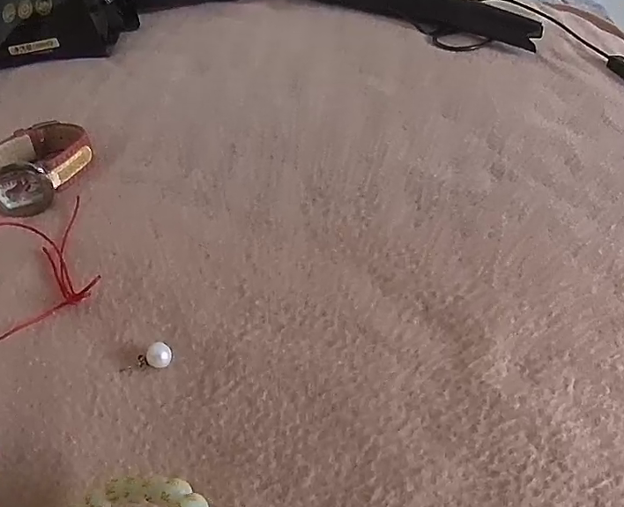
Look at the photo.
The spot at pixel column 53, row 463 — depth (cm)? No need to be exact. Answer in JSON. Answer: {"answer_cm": 15}
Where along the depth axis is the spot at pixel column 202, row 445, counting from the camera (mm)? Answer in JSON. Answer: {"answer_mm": 153}
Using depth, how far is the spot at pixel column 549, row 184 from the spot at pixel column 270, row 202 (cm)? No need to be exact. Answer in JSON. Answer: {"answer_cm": 14}
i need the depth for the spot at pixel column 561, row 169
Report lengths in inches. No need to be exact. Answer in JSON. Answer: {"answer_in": 10}
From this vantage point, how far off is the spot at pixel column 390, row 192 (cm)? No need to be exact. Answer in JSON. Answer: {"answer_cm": 24}
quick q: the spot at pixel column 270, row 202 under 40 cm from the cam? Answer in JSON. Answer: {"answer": true}
